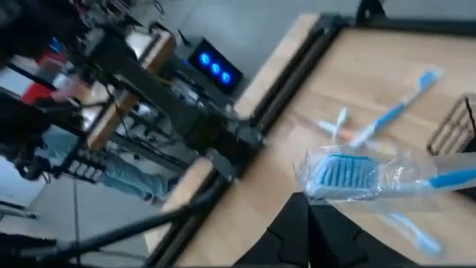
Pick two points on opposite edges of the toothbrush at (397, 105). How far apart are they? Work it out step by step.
Real size: about 17.5 cm
Edges: (353, 147), (437, 70)
Apparent size = sqrt((437 - 353)^2 + (147 - 70)^2) = 114 px
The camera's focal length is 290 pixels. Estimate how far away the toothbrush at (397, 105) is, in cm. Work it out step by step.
Distance from the camera = focal length * real size / apparent size = 290 * 17.5 / 114 = 44.5 cm
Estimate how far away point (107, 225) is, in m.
2.968
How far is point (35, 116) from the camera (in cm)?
154.8
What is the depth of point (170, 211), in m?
0.599
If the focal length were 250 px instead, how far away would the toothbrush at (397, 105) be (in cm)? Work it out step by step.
Distance from the camera = focal length * real size / apparent size = 250 * 17.5 / 114 = 38.4 cm
